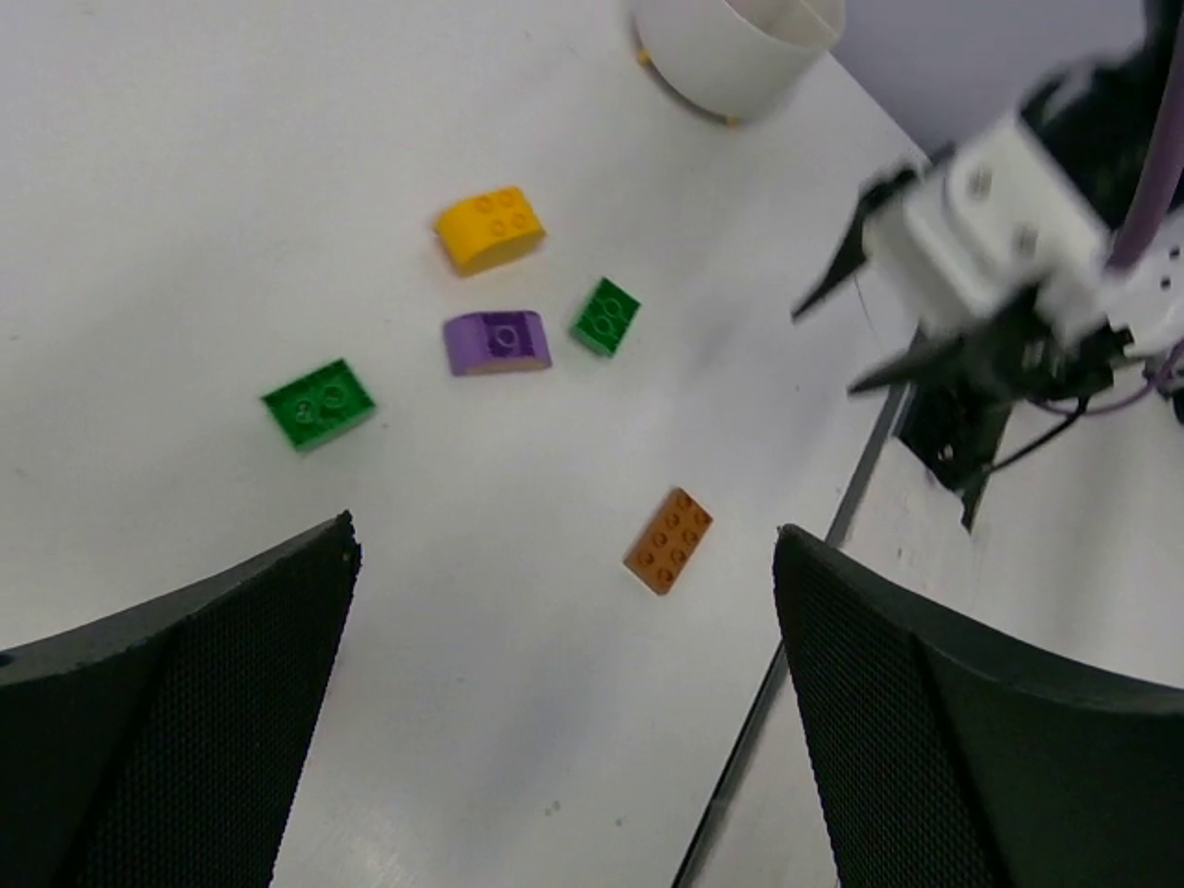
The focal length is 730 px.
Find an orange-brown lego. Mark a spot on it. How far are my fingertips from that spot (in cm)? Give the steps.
Where the fingertips would meet: pixel (560, 534), depth: about 14.9 cm
Orange-brown lego: pixel (663, 550), depth: about 44.7 cm
Ahead = object depth - fingertip depth = 44.7 - 14.9 = 29.8 cm
Right of the fingertips: about 5.1 cm
Down from the fingertips: about 4.5 cm
Straight-line distance = sqrt(ahead^2 + right^2 + down^2) = sqrt(29.8^2 + 5.1^2 + 4.5^2) = 30.6 cm
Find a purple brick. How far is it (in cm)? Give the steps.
Pixel: (487, 341)
Opposite edges: (447, 346), (545, 338)
Size in pixels = sqrt((545 - 447)^2 + (346 - 338)^2) = 98 px
Physical size: about 5.8 cm
Depth = focal length * physical size / size in pixels = 730 * 5.8 / 98 = 43.2 cm
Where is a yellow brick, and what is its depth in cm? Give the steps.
Pixel: (491, 230)
Opposite edges: (448, 250), (532, 208)
Size in pixels = sqrt((532 - 448)^2 + (250 - 208)^2) = 94 px
Physical size: about 5.9 cm
Depth = focal length * physical size / size in pixels = 730 * 5.9 / 94 = 45.8 cm
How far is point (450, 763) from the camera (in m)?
0.363
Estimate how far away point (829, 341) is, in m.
0.583
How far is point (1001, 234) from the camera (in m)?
0.195
